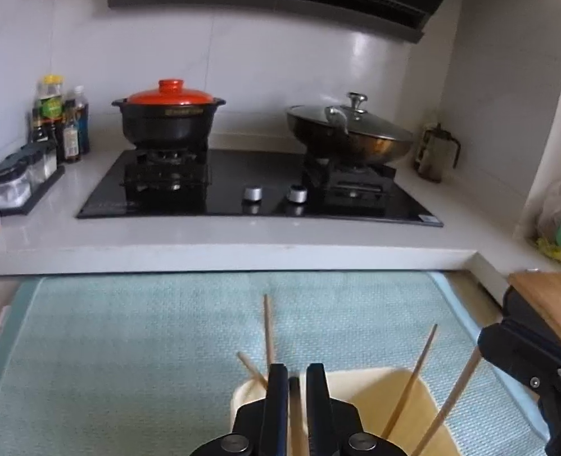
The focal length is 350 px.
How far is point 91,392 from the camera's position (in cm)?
33.0

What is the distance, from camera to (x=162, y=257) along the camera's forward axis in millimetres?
522

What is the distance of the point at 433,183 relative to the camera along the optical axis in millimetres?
1059

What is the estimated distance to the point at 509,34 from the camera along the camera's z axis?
0.74 metres

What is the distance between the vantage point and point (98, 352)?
0.38m

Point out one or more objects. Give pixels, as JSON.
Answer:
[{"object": "wooden chopstick", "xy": [295, 448]}]

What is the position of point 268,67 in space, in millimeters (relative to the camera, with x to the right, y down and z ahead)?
(-37, -485, 968)

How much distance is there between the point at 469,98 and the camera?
0.95 metres

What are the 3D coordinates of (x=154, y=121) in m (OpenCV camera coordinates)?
(-0.254, -0.225, 0.655)

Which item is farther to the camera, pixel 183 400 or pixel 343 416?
pixel 183 400

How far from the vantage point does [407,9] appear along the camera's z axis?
2.681 ft

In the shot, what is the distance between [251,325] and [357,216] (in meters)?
0.34

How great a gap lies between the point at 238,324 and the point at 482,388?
37.1 centimetres

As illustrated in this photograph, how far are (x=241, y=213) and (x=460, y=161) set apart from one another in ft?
2.54

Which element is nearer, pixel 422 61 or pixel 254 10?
pixel 254 10

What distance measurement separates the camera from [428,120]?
1.12 m

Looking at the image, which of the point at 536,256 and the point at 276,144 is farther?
the point at 276,144

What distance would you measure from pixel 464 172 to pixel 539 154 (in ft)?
1.00
